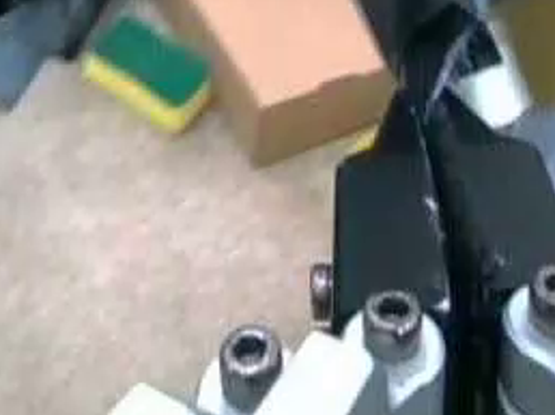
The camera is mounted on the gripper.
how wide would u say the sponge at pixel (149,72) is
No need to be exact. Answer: 7 cm.
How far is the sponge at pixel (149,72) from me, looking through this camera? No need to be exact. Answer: 67 cm.
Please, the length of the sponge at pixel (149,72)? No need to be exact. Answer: 11 cm.
